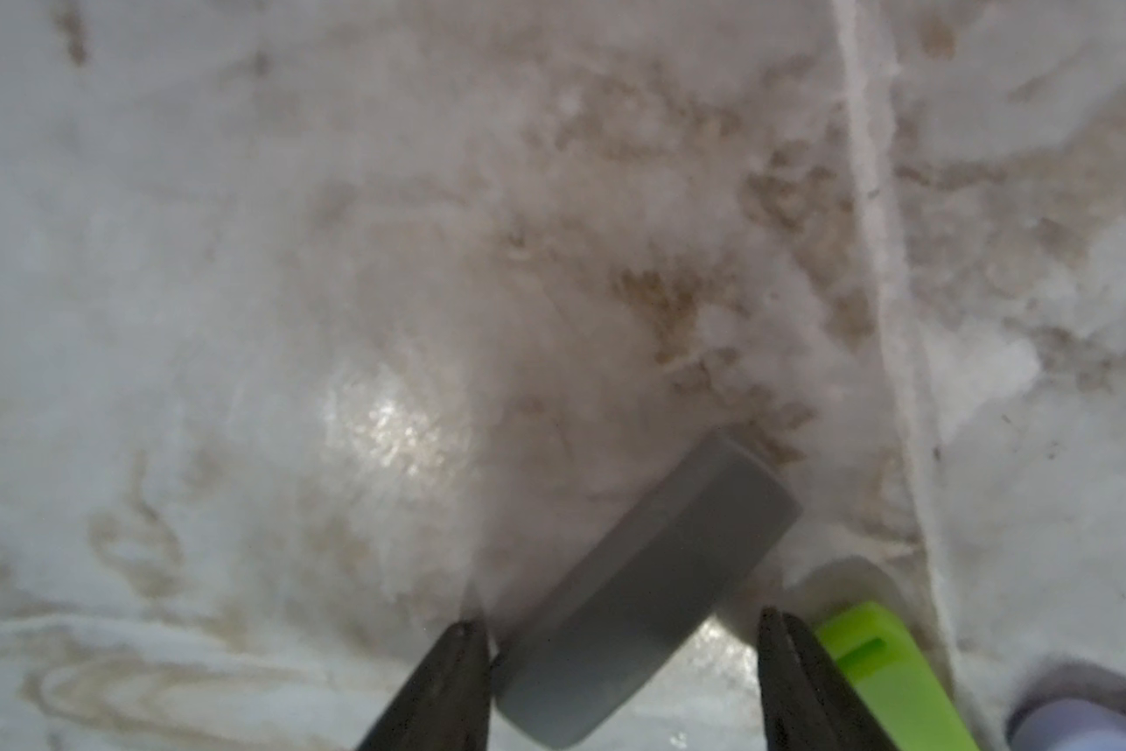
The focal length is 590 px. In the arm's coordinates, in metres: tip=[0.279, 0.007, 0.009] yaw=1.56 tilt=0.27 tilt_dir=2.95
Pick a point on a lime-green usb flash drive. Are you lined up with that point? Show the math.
Lime-green usb flash drive: pixel (867, 640)
Going straight down, the gripper lands at: (628, 646)
Offset right in the image: about 0.037 m
Offset up in the image: about 0.003 m
Image right, in the arm's axes = (cos(yaw), sin(yaw)) = (cos(1.56), sin(1.56)) = (0.011, 1.000)
Image up, in the arm's axes = (-sin(yaw), cos(yaw)) = (-1.000, 0.011)
Move = offset right * image right + offset up * image up = 0.037 * (0.011, 1.000) + 0.003 * (-1.000, 0.011) = (-0.003, 0.037) m
Target = tip + move = (0.279, 0.007) + (-0.003, 0.037) = (0.276, 0.044) m
Length of the move = sqrt((-0.003)^2 + 0.037^2) = 0.037 m
Lined up (within 0.02 m)? 0.037 >= 0.02, so no
